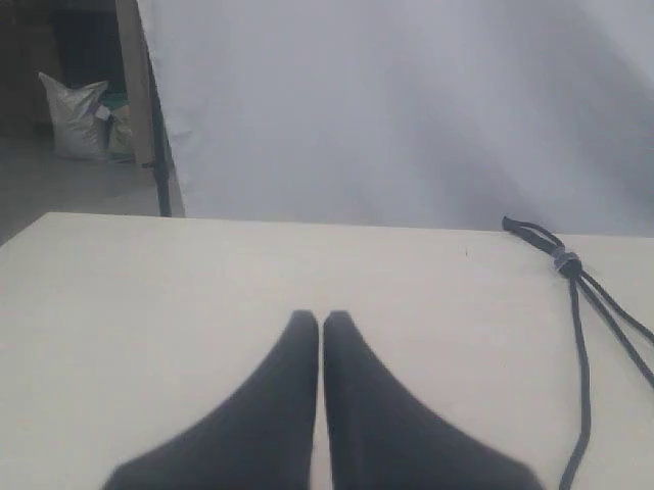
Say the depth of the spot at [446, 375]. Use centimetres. About 43.1 cm.
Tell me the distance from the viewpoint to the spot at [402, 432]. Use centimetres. About 6.6 cm.
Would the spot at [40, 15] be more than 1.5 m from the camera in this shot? Yep.
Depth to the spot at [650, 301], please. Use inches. About 22.1 in.
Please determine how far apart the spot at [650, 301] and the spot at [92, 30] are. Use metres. About 3.360 m.
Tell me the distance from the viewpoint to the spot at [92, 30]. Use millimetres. About 3111 mm.
